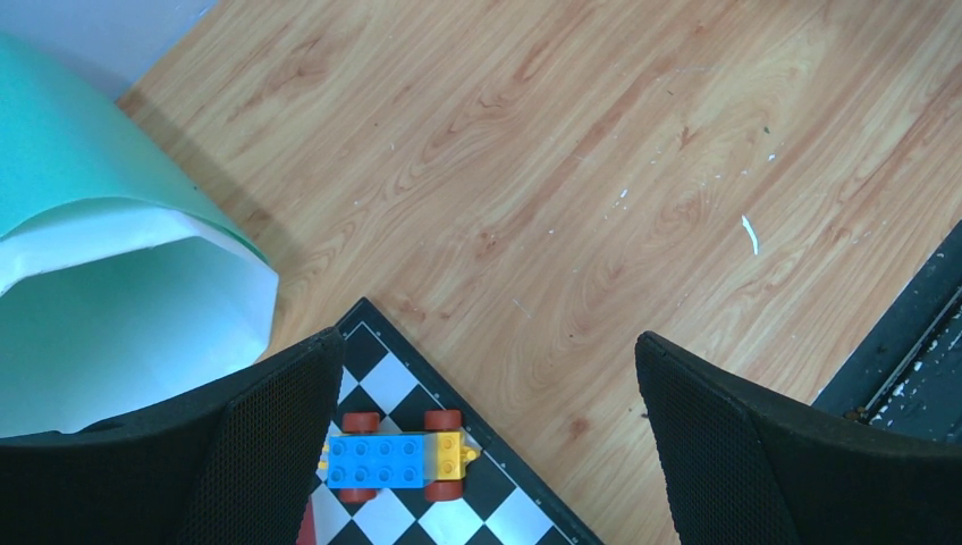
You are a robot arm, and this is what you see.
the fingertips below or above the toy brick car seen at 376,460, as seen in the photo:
above
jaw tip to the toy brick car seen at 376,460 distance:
0.201 m
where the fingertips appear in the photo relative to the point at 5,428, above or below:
above
